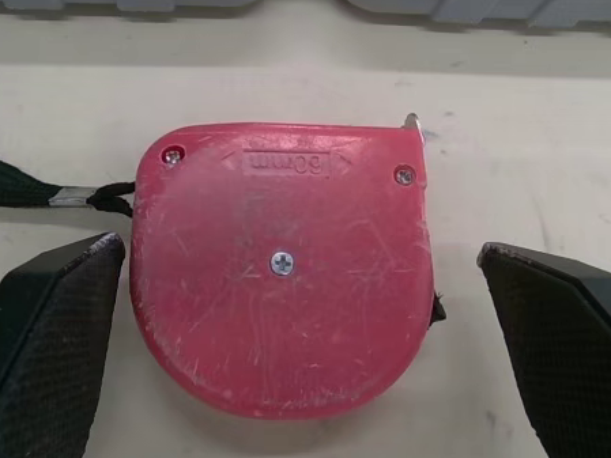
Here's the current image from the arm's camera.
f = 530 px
d(the red tape measure at <286, 268>, the point at <521, 75>): 0.093 meters.
the point at <276, 140> distance from the point at <603, 237>: 0.087 meters.
the point at <444, 6> depth estimate: 0.130 meters.
relative depth the point at <521, 75> wrt the red tape measure at <286, 268>: 0.052 meters.
the point at <15, 44> compared to the point at <154, 241>, nearer: The point at <154, 241>.
farther one between the point at <6, 227> and the point at <603, 237>: The point at <603, 237>.
the point at <276, 140> depth value: 0.097 meters.
distance the point at <6, 227> to the point at <154, 241>: 0.040 meters.
